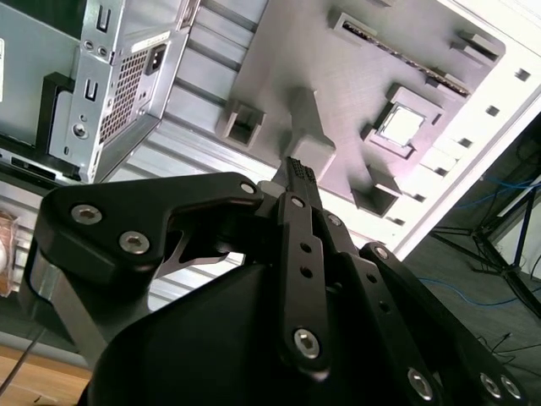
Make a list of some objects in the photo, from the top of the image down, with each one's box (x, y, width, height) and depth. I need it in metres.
- silver metal computer case: [0, 0, 199, 184]; 0.177 m
- black metal stand: [429, 188, 112, 131]; 1.175 m

